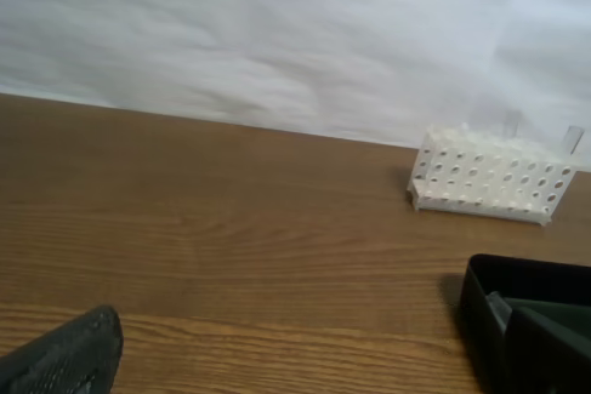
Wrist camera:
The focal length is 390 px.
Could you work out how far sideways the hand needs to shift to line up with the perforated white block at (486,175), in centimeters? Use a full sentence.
The left/right displacement of the perforated white block at (486,175) relative to the tool tip is 19.9 cm right.

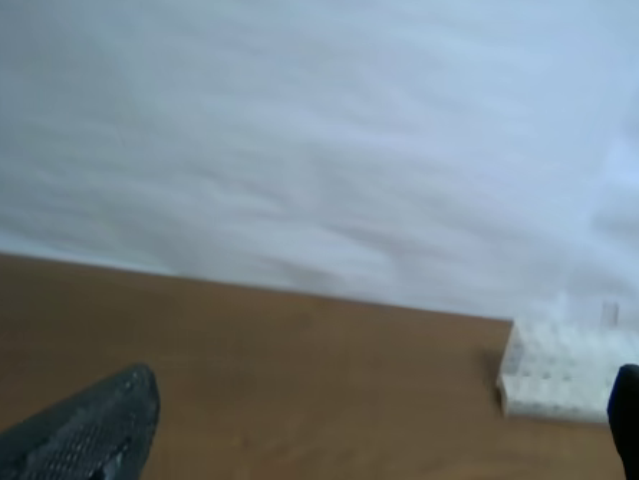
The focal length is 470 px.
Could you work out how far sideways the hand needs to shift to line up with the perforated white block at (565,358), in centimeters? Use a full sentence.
The left/right displacement of the perforated white block at (565,358) relative to the tool tip is 18.2 cm right.

